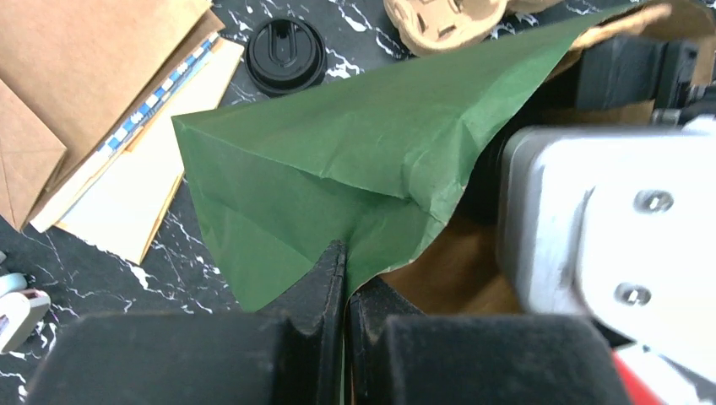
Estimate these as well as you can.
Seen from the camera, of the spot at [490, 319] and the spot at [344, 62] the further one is the spot at [344, 62].
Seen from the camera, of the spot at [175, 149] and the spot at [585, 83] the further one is the spot at [175, 149].
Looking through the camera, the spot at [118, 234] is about 39.6 centimeters away.
